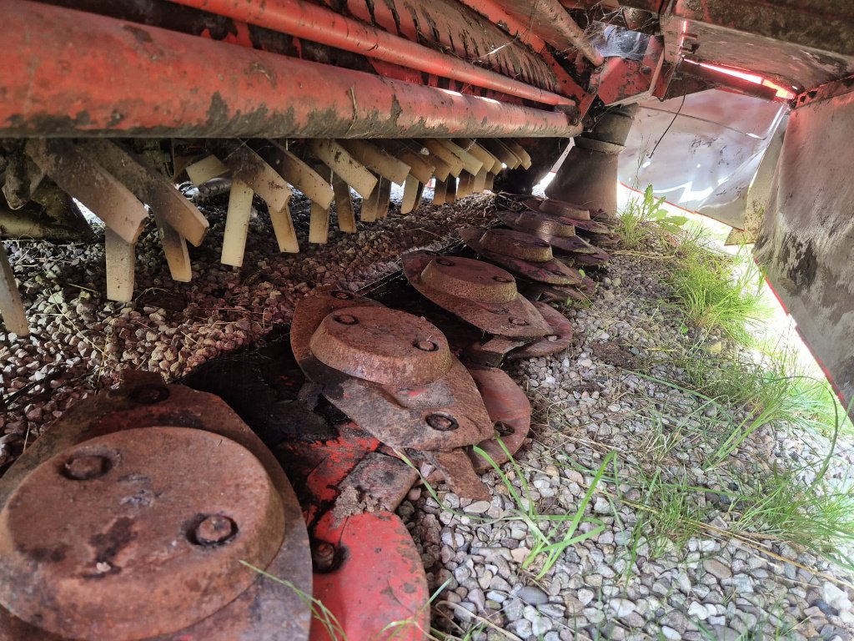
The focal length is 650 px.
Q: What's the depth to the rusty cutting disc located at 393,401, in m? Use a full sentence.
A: In camera coordinates, the rusty cutting disc located at 393,401 has a depth of 0.880m.
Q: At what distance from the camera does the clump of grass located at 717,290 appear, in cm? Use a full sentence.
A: The range from the camera to the clump of grass located at 717,290 is 172.5cm.
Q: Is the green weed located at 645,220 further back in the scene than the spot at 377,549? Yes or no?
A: yes
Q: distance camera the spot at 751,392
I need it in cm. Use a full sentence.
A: The spot at 751,392 appears at a camera distance of 123.2cm.
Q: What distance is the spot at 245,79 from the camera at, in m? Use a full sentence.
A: Measured from the camera, the spot at 245,79 is 0.724m away.
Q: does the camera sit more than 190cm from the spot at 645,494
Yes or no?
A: no
